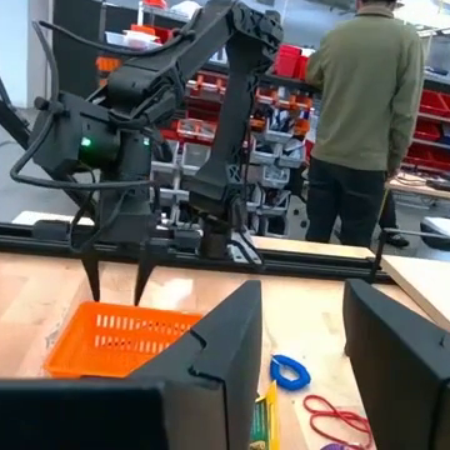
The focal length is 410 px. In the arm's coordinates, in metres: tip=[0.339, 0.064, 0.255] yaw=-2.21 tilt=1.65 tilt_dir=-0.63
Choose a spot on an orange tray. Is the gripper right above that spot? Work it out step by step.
Orange tray: at (115, 340)
Where the gripper would land: below the picture
Gap right in the picture ≈ -0.145 m
Gap up in the picture ≈ 0.295 m
Picture right, in the arm's axes = (cos(yaw), sin(yaw)) = (cos(-2.21), sin(-2.21)) = (-0.597, -0.803)
Picture up, in the arm's axes = (-sin(yaw), cos(yaw)) = (0.803, -0.597)
Move = gap right × picture right + gap up × picture up = -0.145 × (-0.597, -0.803) + 0.295 × (0.803, -0.597) = (0.323, -0.060) m
New position = tip + move = (0.339, 0.064) + (0.323, -0.060) = (0.662, 0.004) m
Length of the move = √(0.323² + (-0.060)²) = 0.329 m
Lined up (within 0.02 m)? 0.329 ≥ 0.02, so no
